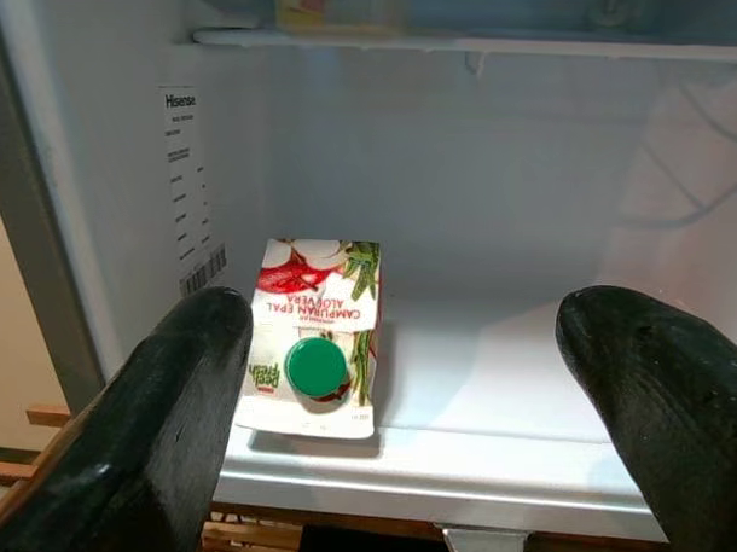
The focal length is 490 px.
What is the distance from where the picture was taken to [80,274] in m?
0.196

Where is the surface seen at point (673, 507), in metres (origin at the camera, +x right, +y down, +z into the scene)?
(0.045, 0.034, 0.071)

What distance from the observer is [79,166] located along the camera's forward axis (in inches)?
7.25

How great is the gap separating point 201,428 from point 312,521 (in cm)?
19.2

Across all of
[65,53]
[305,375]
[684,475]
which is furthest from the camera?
[305,375]

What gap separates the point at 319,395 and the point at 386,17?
0.612 feet

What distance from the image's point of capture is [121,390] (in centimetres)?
6.4

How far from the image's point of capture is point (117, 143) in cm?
20.7

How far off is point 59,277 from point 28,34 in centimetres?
8.8

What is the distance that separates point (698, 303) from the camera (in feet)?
1.097

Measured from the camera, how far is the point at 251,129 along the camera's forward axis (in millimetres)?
352

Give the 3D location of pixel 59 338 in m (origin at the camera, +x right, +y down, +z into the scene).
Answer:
(-0.133, 0.027, 0.208)

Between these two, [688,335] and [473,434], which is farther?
[473,434]

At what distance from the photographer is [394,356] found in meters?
0.301

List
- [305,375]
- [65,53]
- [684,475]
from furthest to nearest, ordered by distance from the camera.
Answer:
[305,375], [65,53], [684,475]

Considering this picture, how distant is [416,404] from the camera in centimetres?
26.3

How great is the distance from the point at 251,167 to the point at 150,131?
0.432 ft

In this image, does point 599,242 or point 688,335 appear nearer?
point 688,335

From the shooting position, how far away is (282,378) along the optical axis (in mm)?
241

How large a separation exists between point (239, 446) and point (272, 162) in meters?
0.220

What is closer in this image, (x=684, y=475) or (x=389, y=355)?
(x=684, y=475)

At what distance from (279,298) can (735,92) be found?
0.998ft

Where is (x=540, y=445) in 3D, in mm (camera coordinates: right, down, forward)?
(86, 85, 242)
